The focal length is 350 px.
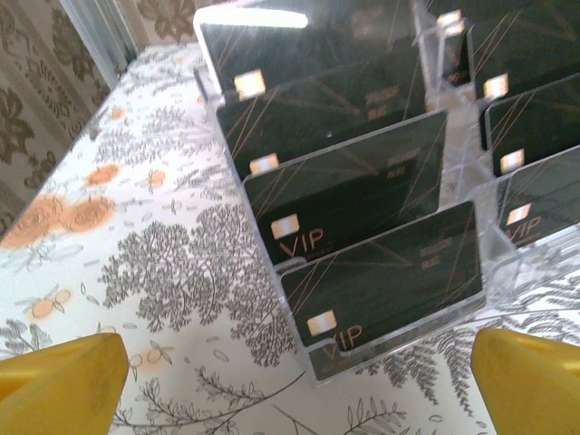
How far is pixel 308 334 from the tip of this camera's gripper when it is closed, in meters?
0.049

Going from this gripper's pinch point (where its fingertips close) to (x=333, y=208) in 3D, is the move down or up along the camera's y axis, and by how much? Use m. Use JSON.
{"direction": "up", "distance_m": 0.038}

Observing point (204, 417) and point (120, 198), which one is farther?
point (120, 198)

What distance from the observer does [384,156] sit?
14.0 cm

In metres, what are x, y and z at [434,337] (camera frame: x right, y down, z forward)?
(0.064, 0.054, 0.158)

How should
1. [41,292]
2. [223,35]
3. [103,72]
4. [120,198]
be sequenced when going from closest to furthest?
[223,35], [41,292], [120,198], [103,72]

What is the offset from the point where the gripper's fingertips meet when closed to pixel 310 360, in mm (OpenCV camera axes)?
(5, 24, 50)

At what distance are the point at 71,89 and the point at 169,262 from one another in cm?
29.8

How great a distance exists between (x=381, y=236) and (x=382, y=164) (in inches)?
1.17

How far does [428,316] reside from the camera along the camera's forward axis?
15.3cm

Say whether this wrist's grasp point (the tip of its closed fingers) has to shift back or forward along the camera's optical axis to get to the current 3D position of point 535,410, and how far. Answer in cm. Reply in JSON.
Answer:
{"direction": "back", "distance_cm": 2.3}

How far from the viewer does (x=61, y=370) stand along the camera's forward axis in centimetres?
7.1

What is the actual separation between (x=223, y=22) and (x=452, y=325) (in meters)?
0.160

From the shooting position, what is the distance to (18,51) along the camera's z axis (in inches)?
12.72

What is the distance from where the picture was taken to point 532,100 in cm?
14.7

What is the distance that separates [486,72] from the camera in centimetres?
15.0

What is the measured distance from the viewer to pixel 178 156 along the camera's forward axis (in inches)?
10.43

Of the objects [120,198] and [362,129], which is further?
[120,198]

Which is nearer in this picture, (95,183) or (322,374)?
(322,374)

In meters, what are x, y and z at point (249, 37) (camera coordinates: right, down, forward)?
(-0.017, -0.069, 0.134)

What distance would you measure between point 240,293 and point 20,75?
316 mm

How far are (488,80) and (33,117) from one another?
1.259ft

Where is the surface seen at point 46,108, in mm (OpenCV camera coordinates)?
(-248, -110, 351)

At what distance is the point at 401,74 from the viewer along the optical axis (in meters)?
0.142

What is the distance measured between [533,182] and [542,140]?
19 mm

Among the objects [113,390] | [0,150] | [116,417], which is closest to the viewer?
[113,390]

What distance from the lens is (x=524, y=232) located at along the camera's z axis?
168 millimetres
